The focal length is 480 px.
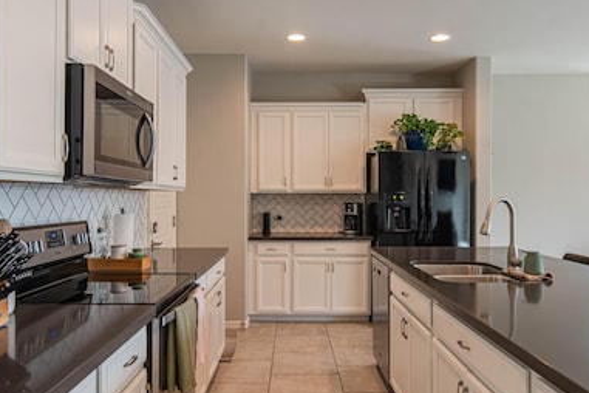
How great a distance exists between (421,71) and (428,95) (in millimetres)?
431

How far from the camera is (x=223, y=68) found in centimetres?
482

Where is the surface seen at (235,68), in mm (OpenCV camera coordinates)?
(-580, -1243, 4822)

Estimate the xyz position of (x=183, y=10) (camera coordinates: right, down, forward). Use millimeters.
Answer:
(-854, -1417, 3778)

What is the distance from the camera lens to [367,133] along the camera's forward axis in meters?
5.27

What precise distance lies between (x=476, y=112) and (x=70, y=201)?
401 cm

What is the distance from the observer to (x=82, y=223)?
93.3 inches

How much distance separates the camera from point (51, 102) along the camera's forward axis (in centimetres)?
163

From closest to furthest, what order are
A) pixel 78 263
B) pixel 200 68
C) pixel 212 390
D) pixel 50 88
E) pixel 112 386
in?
pixel 112 386 → pixel 50 88 → pixel 78 263 → pixel 212 390 → pixel 200 68

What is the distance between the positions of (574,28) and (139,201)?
3.86m

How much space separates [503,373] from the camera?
1312mm

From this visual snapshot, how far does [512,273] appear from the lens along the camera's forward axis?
222cm

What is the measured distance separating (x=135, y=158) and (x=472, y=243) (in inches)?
148

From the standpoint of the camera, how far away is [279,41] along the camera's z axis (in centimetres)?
450

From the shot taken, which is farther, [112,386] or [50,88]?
[50,88]

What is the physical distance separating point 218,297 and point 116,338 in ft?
6.41

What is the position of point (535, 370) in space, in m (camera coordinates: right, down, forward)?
(0.55, 0.40, 1.09)

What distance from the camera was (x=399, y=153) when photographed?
4.81m

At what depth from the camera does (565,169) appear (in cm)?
573

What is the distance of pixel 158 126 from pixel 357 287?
112 inches

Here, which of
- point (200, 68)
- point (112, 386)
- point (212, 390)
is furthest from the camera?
point (200, 68)

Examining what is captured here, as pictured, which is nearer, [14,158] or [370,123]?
[14,158]

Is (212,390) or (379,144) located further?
(379,144)
